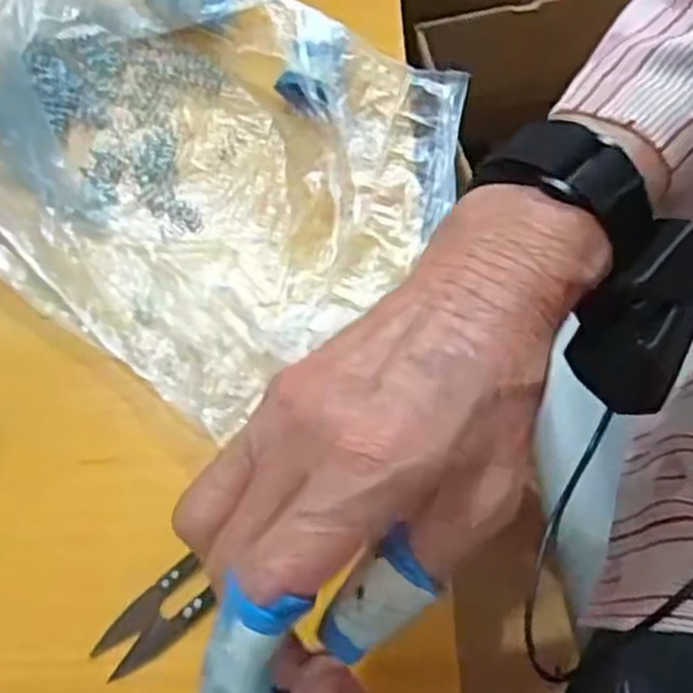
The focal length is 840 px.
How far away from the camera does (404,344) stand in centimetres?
23.0

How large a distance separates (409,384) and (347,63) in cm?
25.4

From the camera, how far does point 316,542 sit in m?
0.21

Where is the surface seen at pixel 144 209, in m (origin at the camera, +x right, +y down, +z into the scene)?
(-0.099, -0.067, 0.414)

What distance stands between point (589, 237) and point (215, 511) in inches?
5.24

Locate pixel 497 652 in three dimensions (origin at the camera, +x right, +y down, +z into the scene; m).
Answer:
(0.145, 0.292, 0.801)

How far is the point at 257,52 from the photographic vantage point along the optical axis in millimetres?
430

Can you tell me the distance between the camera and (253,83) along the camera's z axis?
1.437 feet

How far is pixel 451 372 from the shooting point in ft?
0.73

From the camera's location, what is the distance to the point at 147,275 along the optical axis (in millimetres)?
393

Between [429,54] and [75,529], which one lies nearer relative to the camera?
[75,529]

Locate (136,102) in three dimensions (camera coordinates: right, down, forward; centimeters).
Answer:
(-10.9, -12.6, 44.2)

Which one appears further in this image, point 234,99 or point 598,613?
point 234,99

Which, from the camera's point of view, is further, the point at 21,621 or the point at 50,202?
the point at 50,202

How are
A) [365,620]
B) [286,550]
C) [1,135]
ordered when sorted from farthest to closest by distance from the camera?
[1,135] → [365,620] → [286,550]

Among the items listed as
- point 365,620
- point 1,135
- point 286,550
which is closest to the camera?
point 286,550

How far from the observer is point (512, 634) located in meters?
0.81

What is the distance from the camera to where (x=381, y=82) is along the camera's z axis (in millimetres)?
425

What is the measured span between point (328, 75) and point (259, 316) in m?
0.13

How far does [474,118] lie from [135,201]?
0.43 metres

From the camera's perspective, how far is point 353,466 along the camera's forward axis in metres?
0.21

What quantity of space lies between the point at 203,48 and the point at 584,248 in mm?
278

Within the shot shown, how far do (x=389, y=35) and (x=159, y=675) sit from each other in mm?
335
